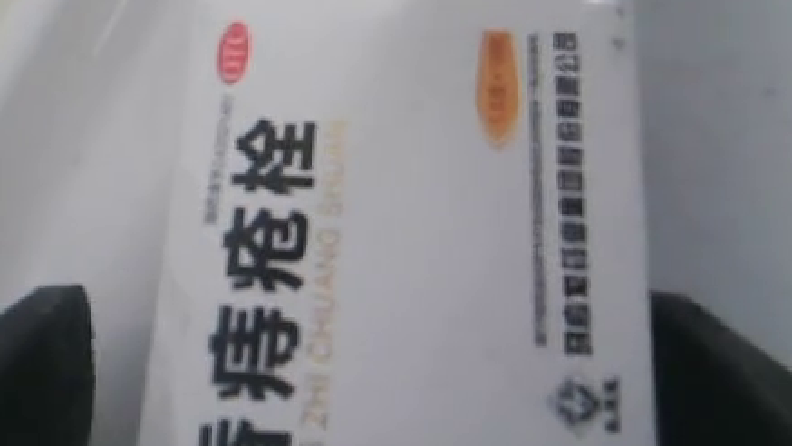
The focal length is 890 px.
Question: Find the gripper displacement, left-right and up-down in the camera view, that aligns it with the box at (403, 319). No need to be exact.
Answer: About 3 millimetres right and 18 millimetres up.

